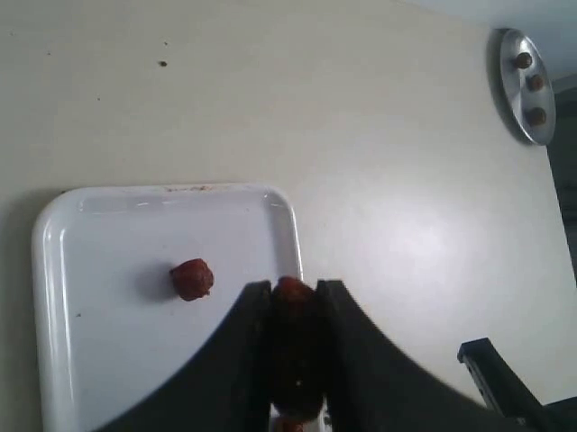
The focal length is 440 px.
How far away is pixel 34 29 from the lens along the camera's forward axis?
0.921 ft

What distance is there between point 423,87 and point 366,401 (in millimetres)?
557

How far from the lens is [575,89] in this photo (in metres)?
1.22

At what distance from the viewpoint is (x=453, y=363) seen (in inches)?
19.94

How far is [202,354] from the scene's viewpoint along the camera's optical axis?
0.08 metres

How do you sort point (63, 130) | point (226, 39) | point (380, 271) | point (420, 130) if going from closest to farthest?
point (63, 130) < point (226, 39) < point (380, 271) < point (420, 130)

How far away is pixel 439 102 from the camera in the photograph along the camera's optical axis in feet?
1.94

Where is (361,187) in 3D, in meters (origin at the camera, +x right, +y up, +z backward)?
(0.076, 0.008, -0.457)

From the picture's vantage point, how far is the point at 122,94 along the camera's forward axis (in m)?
0.31

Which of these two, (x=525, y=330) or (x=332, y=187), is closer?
(x=332, y=187)

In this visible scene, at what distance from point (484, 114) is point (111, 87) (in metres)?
0.55

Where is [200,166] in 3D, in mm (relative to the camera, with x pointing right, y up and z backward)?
(-66, 23, -339)

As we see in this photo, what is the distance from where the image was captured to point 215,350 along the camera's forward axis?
3.26 inches

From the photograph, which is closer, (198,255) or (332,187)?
(198,255)

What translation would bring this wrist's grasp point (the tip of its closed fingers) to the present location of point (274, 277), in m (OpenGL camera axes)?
(-0.012, -0.035, -0.244)

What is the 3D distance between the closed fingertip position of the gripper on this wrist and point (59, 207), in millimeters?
200

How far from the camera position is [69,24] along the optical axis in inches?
11.64

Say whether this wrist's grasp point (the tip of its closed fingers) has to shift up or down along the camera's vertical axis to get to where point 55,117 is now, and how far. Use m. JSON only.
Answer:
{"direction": "up", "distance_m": 0.081}

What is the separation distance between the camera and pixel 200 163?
0.34 m

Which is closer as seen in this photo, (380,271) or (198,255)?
(198,255)

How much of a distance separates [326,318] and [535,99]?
0.85 m

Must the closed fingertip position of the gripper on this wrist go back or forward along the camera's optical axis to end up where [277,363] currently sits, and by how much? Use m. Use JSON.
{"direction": "back", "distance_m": 0.018}

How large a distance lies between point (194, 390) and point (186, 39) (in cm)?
32.8

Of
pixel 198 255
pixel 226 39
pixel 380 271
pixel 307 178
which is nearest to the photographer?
pixel 198 255

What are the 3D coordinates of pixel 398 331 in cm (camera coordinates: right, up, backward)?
(11.4, -13.9, -45.5)

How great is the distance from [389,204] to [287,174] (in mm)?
144

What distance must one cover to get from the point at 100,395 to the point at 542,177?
0.75 m
